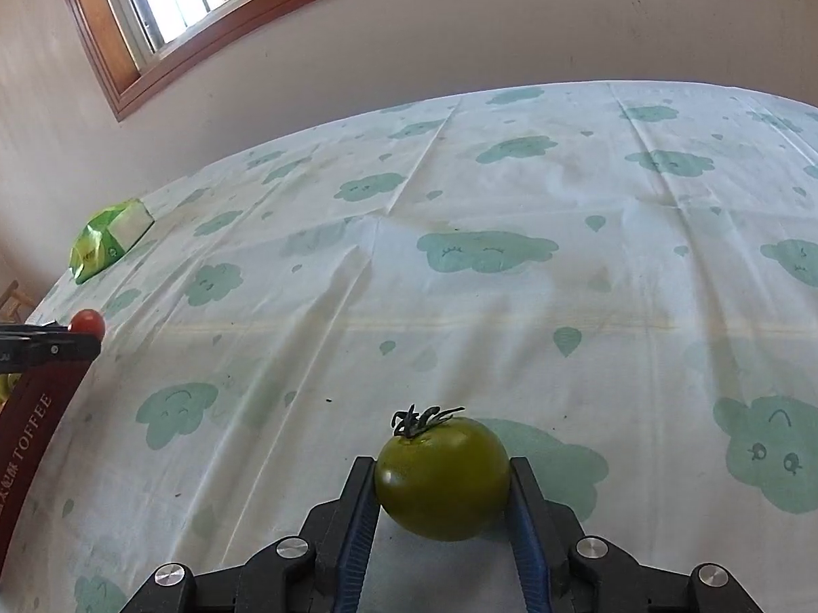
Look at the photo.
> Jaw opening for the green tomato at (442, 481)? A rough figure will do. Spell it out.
thirty-six millimetres
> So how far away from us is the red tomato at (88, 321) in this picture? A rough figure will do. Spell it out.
two hundred six millimetres
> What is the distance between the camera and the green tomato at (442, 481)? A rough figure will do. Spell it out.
ninety-nine millimetres
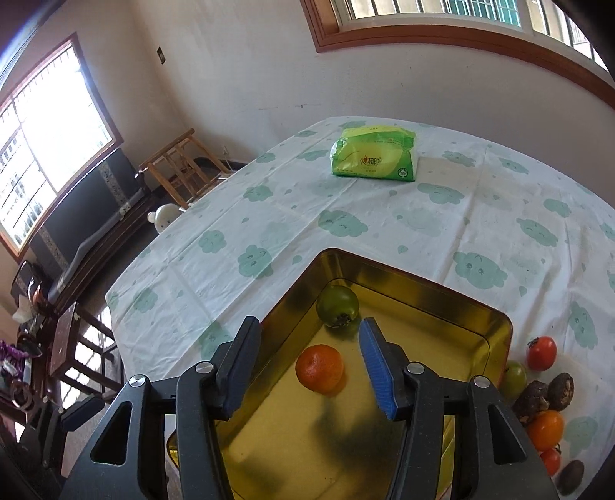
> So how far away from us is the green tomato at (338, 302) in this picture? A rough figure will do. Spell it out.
one hundred ninety-one millimetres
